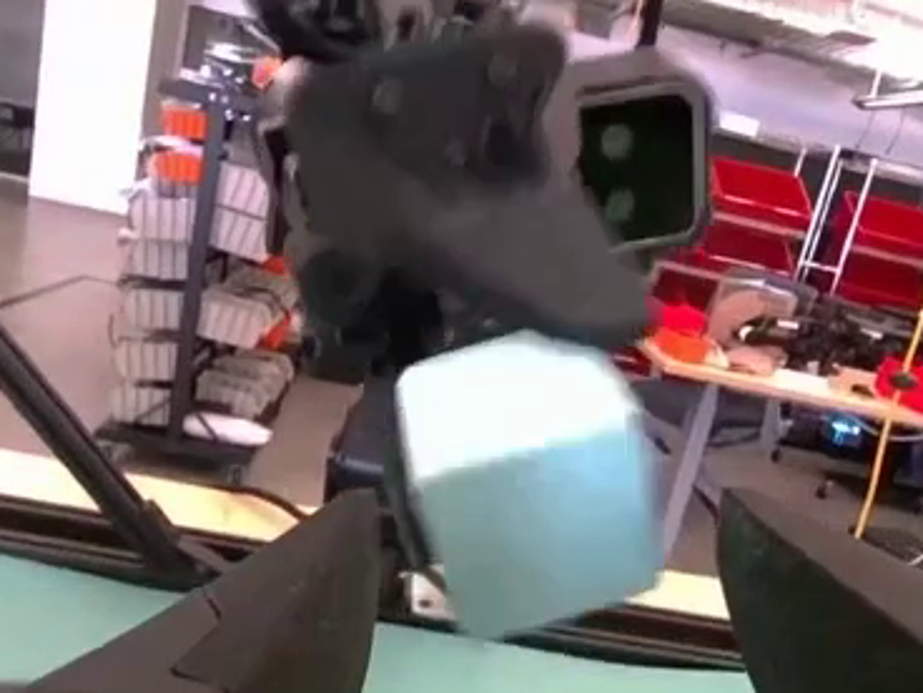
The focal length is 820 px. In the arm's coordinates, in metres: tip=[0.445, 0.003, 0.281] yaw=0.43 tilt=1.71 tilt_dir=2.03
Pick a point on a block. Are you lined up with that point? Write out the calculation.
Block: pixel (515, 490)
Spot straight below the gripper: (547, 519)
Error right in the picture: about -0.006 m
Error up in the picture: about -0.003 m
Picture right, in the arm's axes = (cos(yaw), sin(yaw)) = (cos(0.43), sin(0.43)) = (0.909, 0.417)
Picture up, in the arm's axes = (-sin(yaw), cos(yaw)) = (-0.417, 0.909)
Move = error right * picture right + error up * picture up = -0.006 * (0.909, 0.417) + (-0.003) * (-0.417, 0.909) = (-0.004, -0.005) m
New position = tip + move = (0.445, 0.003) + (-0.004, -0.005) = (0.441, -0.002) m
Distance to move = sqrt((-0.004)^2 + (-0.005)^2) = 0.006 m
Lined up (within 0.02 m)? 0.006 < 0.02, so yes
